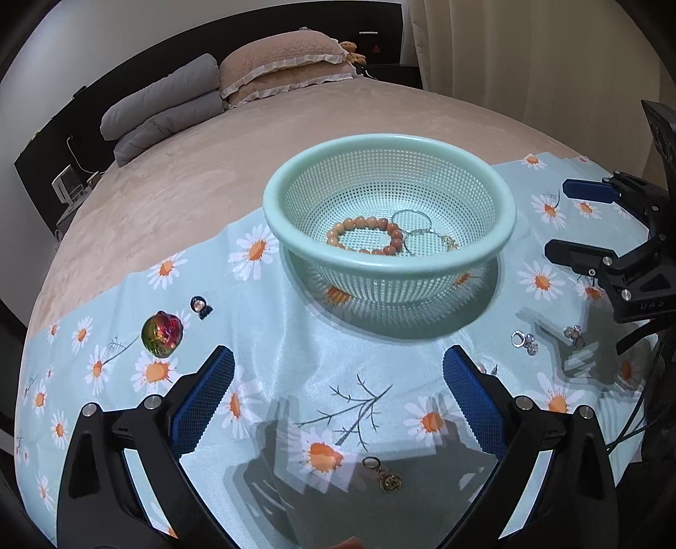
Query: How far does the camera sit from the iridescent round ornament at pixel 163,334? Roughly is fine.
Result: 8 inches.
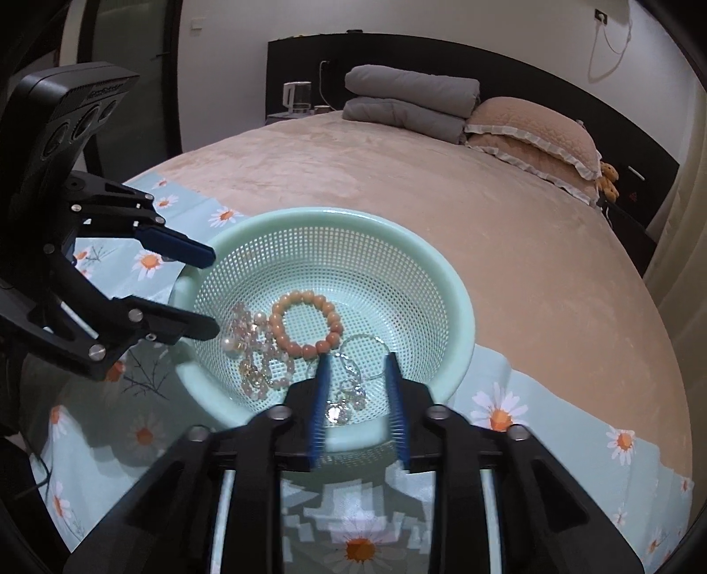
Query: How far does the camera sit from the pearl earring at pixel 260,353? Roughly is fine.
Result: 8 inches.
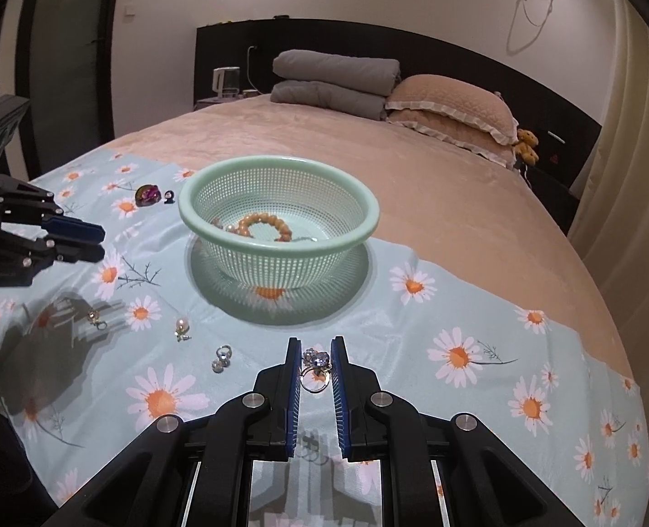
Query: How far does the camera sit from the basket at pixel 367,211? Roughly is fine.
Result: 11 inches.
